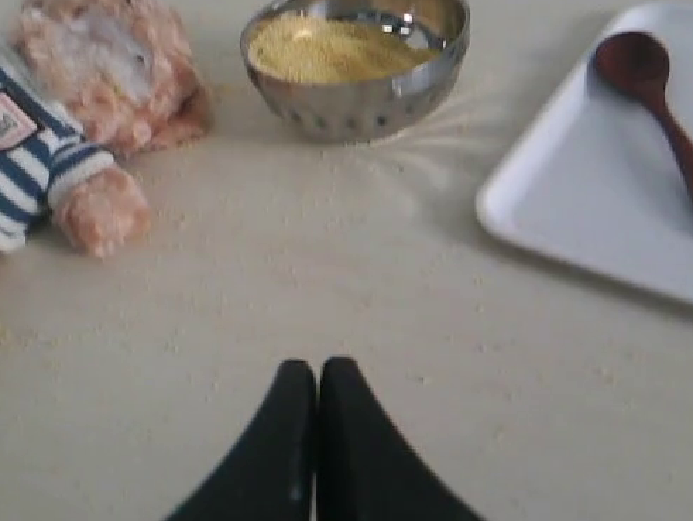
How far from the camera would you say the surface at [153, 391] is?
324 millimetres
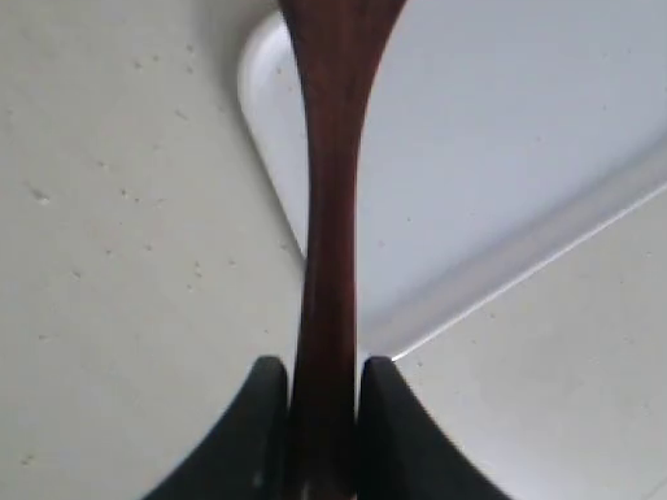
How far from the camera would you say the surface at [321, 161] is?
110 millimetres
